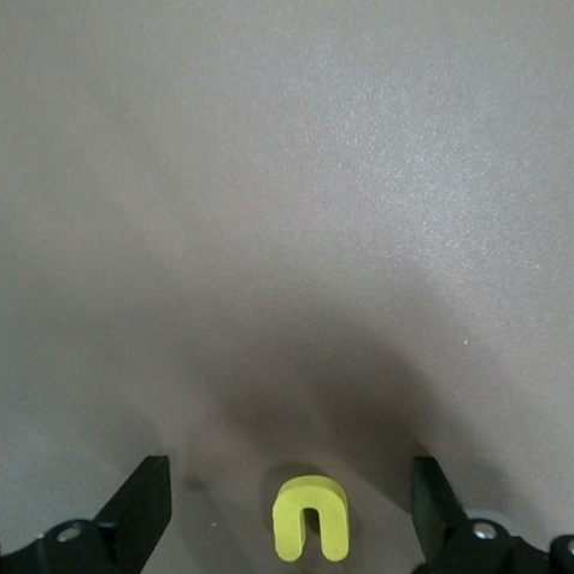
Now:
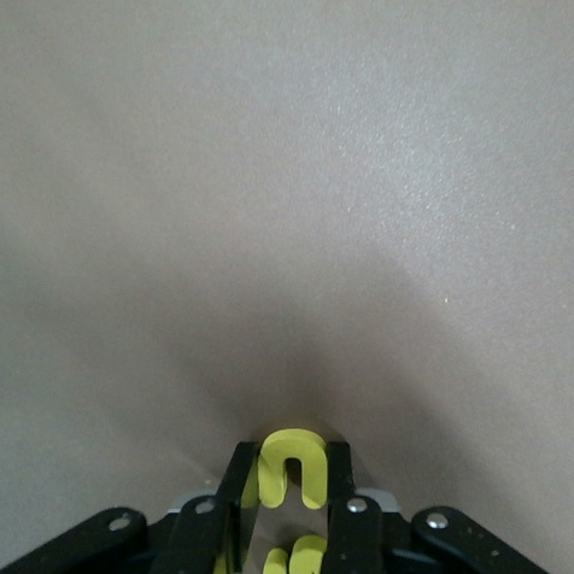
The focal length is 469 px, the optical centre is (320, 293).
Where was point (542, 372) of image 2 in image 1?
[567, 419]
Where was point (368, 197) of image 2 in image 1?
[385, 232]
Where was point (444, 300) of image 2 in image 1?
[464, 342]
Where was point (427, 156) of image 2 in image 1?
[447, 191]
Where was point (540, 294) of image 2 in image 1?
[567, 338]
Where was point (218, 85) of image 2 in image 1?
[233, 116]
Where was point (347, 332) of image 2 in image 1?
[362, 372]
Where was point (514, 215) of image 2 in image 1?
[539, 253]
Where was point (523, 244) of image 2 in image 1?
[549, 284]
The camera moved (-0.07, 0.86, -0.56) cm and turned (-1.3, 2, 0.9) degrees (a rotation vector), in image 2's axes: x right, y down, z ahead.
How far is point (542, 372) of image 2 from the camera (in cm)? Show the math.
Same point in image 1: (567, 419)
Lens distortion: small
Corrected for the turn = (567, 419) rotated by (1.3, -2, -0.9) degrees = (547, 402)
Parallax in y = 402 - 372 = 30 px
Pixels from centre = 402 - 293 = 109 px
Depth = (focal length × move down - pixels from centre × move ahead) / parallax = (469 × 0.86 - 109 × (-0.56)) / 30 = (403.34 - (-61.04)) / 30 = 464.38 / 30 = 15.5 cm
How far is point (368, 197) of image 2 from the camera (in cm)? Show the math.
Same point in image 1: (385, 232)
Lens distortion: small
Corrected for the turn = (385, 232) rotated by (1.3, -2, -0.9) degrees = (368, 221)
Parallax in y = 221 - 197 = 24 px
Pixels from centre = 221 - 293 = -72 px
Depth = (focal length × move down - pixels from centre × move ahead) / parallax = (469 × 0.86 - (-72) × (-0.56)) / 24 = (403.34 - 40.32) / 24 = 363.02 / 24 = 15.1 cm
